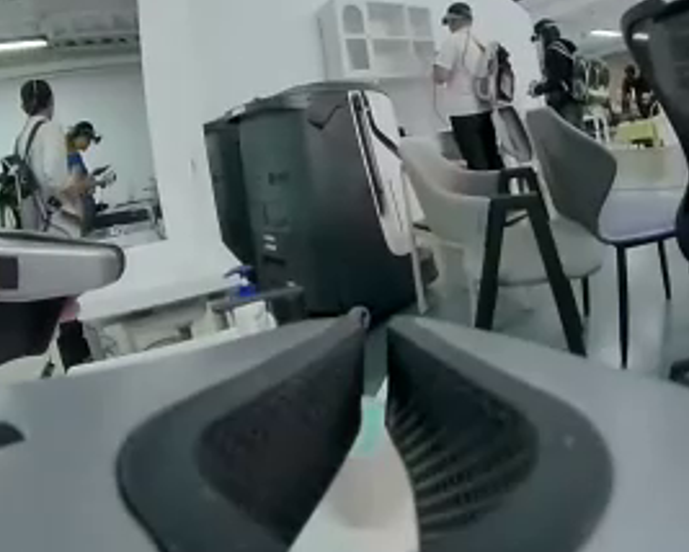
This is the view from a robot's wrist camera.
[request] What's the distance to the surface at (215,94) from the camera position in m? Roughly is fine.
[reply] Approx. 2.3m.
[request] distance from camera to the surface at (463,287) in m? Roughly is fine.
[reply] Approx. 1.9m.
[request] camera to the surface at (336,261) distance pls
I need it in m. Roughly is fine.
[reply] Approx. 1.6m.
